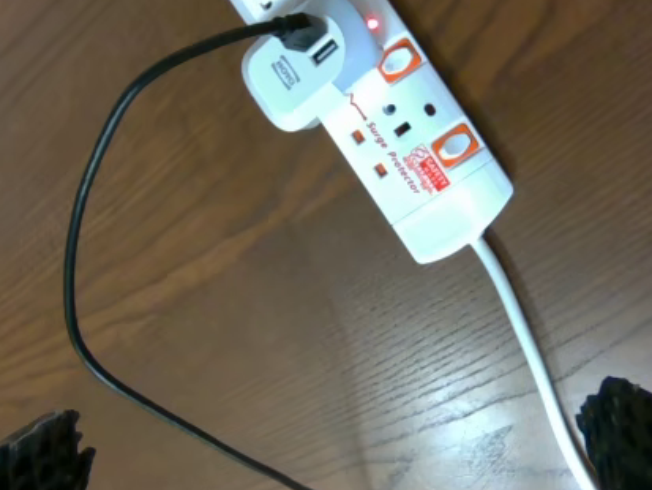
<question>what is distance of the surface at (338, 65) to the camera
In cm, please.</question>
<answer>I'd say 25.2 centimetres.</answer>
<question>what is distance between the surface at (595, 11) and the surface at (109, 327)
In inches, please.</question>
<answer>Close to 15.3 inches.</answer>
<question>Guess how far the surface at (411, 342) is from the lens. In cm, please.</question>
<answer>I'd say 33.0 centimetres.</answer>
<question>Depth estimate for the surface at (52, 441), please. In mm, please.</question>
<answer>Roughly 87 millimetres.</answer>
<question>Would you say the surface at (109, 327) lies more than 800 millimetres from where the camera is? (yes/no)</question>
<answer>no</answer>
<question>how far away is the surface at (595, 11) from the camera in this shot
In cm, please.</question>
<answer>26.2 centimetres from the camera.</answer>
